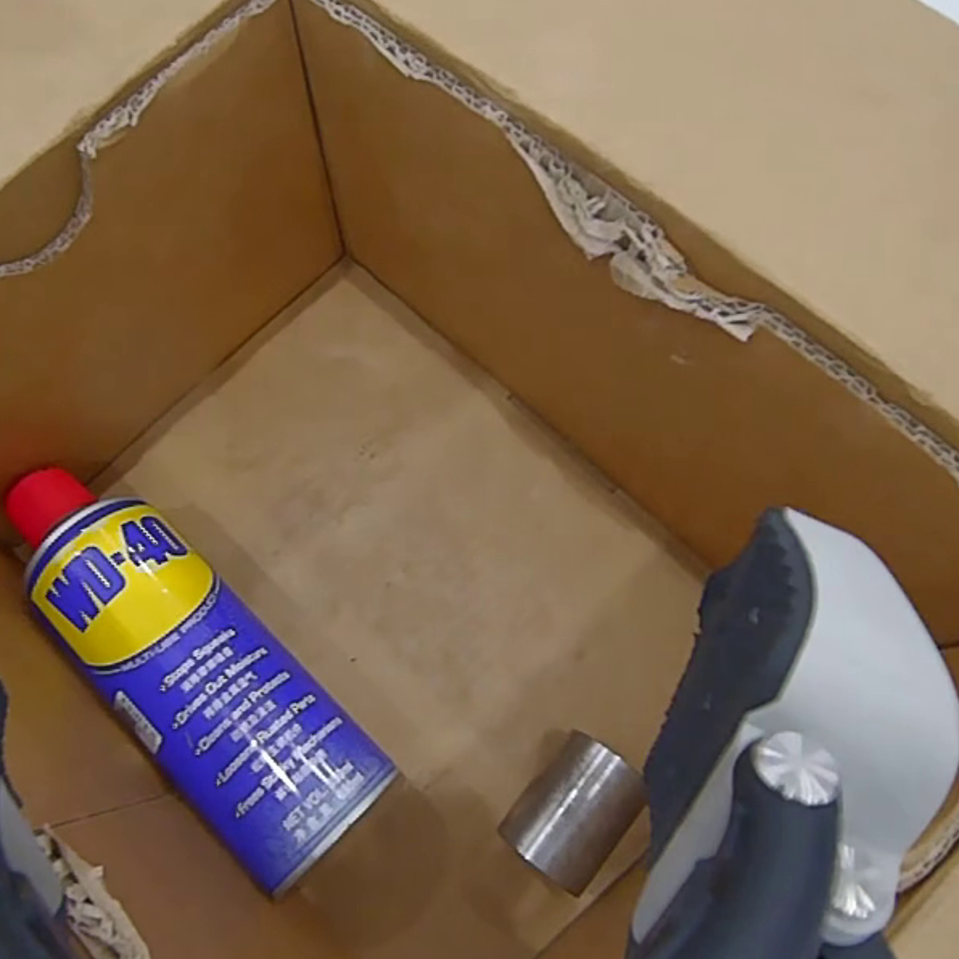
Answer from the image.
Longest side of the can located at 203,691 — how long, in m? around 0.160 metres
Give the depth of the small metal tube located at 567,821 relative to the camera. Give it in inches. It's about 11.0 inches away.
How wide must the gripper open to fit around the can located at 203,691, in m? Probably around 0.061 metres.
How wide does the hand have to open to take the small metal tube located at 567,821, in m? 0.052 metres, roughly.
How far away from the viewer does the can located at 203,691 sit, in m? Depth: 0.273 metres.
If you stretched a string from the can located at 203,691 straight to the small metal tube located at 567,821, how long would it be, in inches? My estimate is 5.5 inches.
